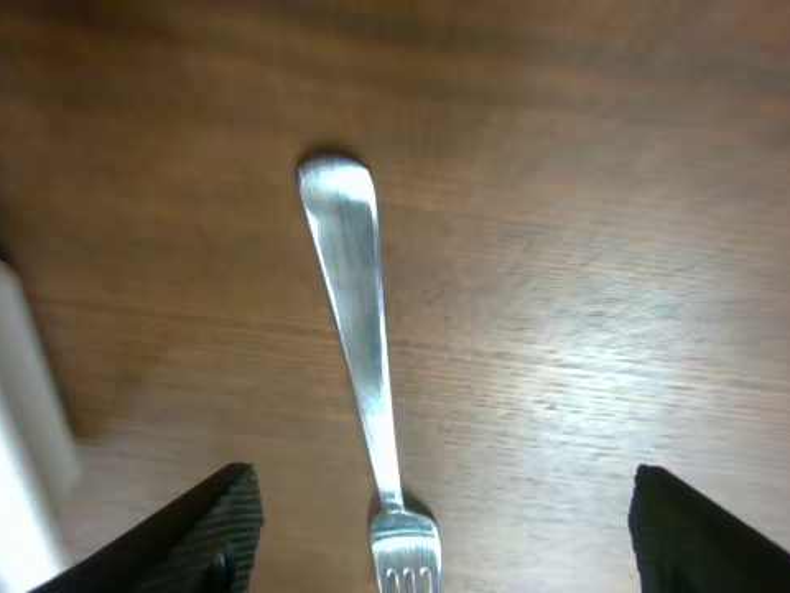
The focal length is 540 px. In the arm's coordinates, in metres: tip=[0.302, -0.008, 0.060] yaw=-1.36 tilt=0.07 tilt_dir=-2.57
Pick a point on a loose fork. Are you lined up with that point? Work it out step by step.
Loose fork: at (357, 356)
Where the gripper would land: (435, 304)
Offset right in the image ≈ -0.023 m
Offset up in the image ≈ -0.018 m
Image right, in the arm's axes = (cos(yaw), sin(yaw)) = (cos(-1.36), sin(-1.36)) = (0.209, -0.978)
Image up, in the arm's axes = (-sin(yaw), cos(yaw)) = (0.978, 0.209)
Move = offset right * image right + offset up * image up = -0.023 * (0.209, -0.978) + (-0.018) * (0.978, 0.209) = (-0.022, 0.019) m
New position = tip + move = (0.302, -0.008) + (-0.022, 0.019) = (0.280, 0.011) m
Distance to move = sqrt((-0.022)^2 + 0.019^2) = 0.029 m
Lined up (within 0.02 m)? 0.029 >= 0.02, so no
